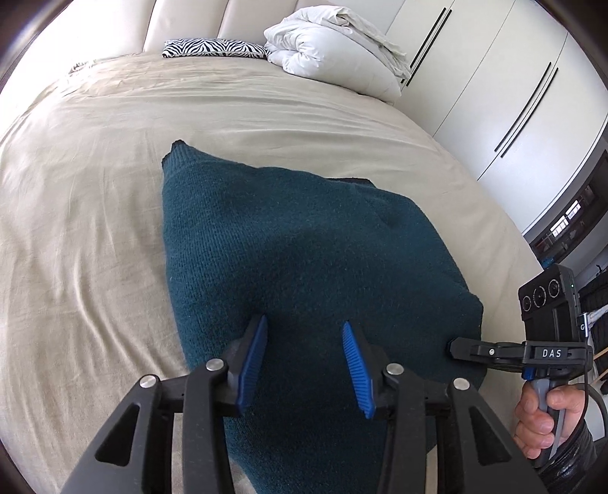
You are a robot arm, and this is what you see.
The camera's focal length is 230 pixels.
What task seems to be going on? Handling or folding a garment
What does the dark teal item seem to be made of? Knitted fabric
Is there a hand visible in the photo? Yes, at the right side
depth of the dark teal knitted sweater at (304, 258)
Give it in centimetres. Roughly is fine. 13
